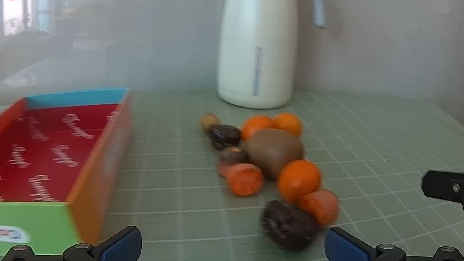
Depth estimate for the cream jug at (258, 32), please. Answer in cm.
38.9 cm
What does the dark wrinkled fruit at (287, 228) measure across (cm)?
4.2 cm
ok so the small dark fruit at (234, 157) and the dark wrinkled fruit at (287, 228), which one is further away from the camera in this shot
the small dark fruit
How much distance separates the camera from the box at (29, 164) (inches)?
10.5 in
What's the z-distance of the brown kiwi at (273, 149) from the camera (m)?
0.264 m
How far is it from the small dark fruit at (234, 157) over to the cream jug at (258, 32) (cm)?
22.6 cm
